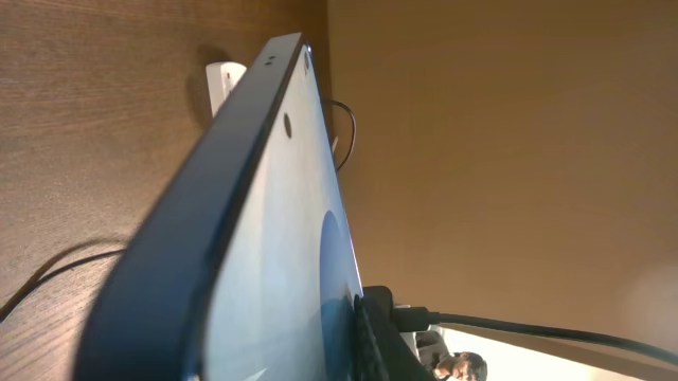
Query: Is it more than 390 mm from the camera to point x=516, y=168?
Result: Yep
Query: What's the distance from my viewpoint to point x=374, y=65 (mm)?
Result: 749
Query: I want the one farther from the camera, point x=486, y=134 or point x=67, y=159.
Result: point x=486, y=134
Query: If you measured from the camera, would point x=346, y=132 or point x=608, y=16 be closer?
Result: point x=608, y=16
